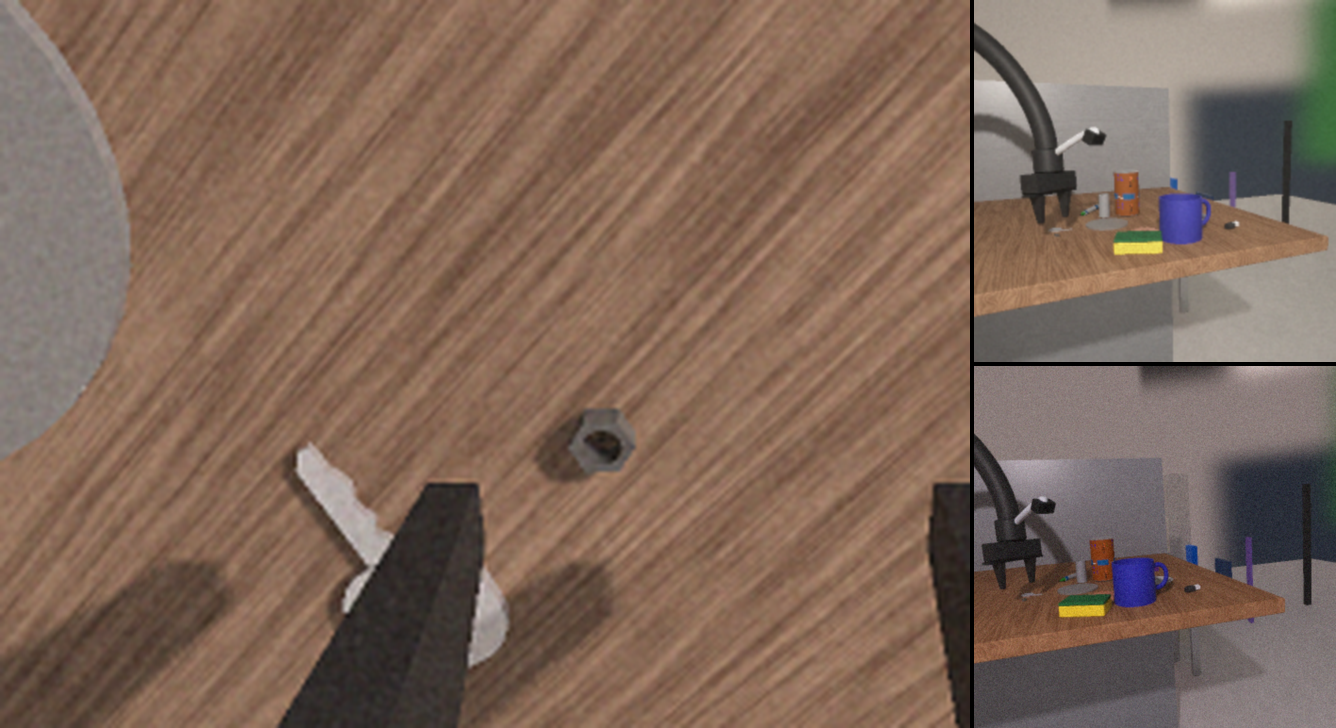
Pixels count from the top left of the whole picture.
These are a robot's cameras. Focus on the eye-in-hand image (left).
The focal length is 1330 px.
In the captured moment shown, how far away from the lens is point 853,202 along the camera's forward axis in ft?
0.65

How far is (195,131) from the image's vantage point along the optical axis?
20.8cm

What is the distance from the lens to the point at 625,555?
0.23 m

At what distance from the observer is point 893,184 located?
0.20m
